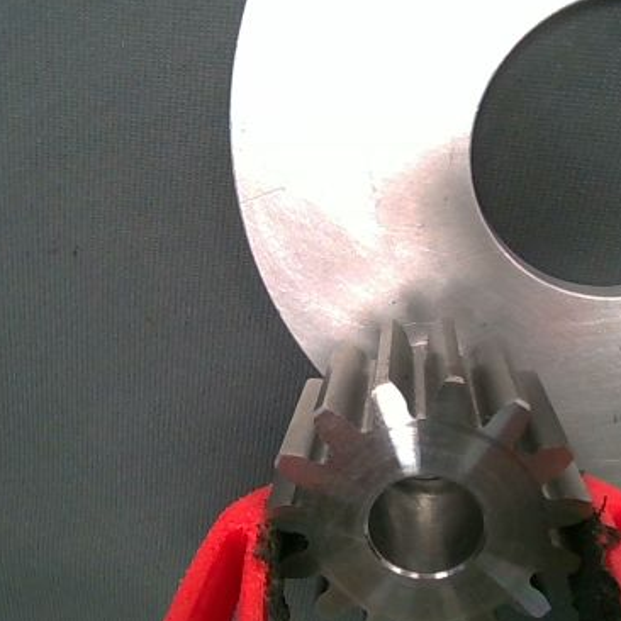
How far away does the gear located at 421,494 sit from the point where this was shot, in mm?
88 millimetres
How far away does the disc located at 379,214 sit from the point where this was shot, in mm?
117 millimetres
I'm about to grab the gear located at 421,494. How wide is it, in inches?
1.6 inches
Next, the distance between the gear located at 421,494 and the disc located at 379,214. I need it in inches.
2.0 inches
